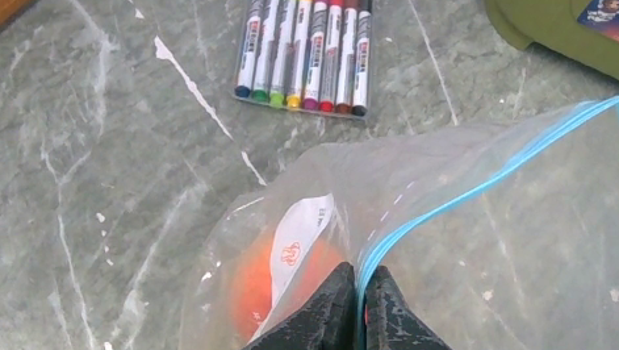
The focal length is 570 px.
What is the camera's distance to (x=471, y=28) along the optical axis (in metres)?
0.50

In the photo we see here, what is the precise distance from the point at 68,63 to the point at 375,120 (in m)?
0.22

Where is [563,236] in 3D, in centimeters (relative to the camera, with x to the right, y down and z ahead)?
(19.7, 4.7, 41.7)

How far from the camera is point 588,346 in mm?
379

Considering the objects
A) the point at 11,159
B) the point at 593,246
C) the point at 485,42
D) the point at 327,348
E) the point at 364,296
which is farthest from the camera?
the point at 485,42

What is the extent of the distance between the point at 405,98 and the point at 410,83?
1.5cm

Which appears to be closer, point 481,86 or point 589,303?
point 589,303

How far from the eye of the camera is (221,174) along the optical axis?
402 millimetres

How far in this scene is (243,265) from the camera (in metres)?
0.36

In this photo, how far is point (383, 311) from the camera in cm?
10.7

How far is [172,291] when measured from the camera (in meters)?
0.36

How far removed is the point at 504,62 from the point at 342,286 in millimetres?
414

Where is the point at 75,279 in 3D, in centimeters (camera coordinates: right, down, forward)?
(-13.9, 6.4, 35.8)

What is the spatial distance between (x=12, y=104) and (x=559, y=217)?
0.40 m

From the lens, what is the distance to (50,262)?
1.183 feet

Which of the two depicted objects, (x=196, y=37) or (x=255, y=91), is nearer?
(x=255, y=91)

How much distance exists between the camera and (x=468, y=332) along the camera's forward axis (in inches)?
14.70

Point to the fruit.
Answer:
(254, 287)
